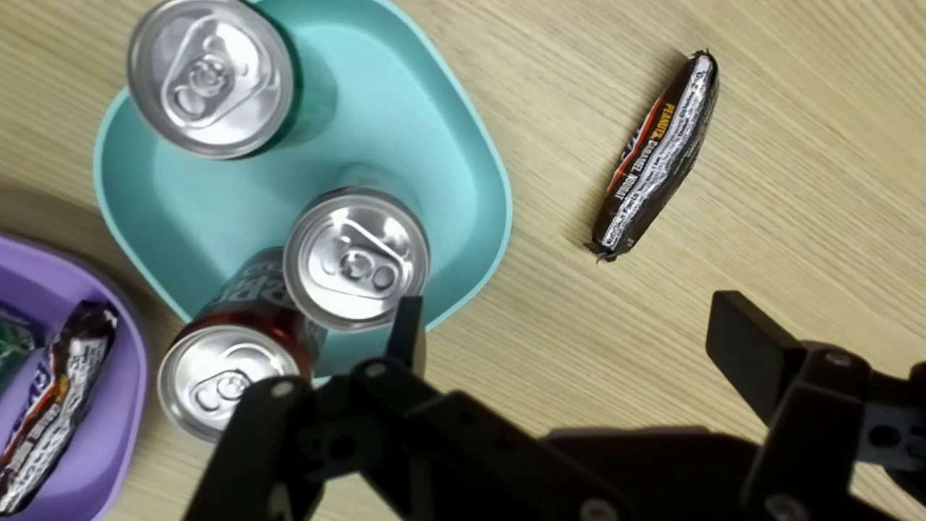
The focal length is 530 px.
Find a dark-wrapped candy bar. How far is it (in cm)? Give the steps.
Position in the image: (655, 156)
Endpoints: (595, 255), (717, 65)
Span in the image = √((717 - 595)² + (255 - 65)²) = 226 px
Real span ≈ 11.8 cm
Depth = focal length × real span / span in the image = 530 × 11.8 / 226 = 27.7 cm
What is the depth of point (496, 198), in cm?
29.2
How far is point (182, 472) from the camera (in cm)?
32.9
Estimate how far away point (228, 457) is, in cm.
9.0
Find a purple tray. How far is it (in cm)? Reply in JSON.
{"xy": [95, 464], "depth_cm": 30.8}
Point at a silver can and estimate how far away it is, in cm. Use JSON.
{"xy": [354, 260], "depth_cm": 19.7}
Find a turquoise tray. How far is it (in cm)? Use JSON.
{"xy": [376, 87], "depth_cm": 28.3}
